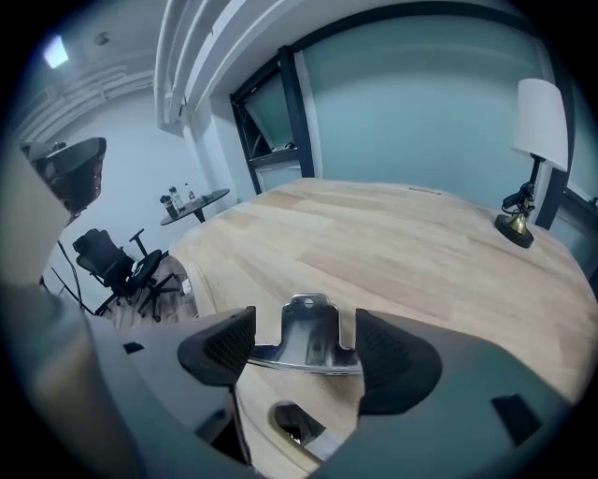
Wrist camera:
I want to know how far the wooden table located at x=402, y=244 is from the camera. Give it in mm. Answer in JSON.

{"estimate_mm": 230}

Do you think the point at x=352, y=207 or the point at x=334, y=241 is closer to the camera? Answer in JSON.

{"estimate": "point at x=334, y=241"}

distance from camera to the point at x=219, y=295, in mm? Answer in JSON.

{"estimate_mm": 215}

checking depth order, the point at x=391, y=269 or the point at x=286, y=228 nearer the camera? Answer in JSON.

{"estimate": "point at x=391, y=269"}

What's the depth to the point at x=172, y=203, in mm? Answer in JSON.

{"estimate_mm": 997}

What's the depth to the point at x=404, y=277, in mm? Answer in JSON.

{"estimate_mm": 176}

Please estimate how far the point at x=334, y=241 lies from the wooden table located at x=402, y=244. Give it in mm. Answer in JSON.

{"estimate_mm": 131}

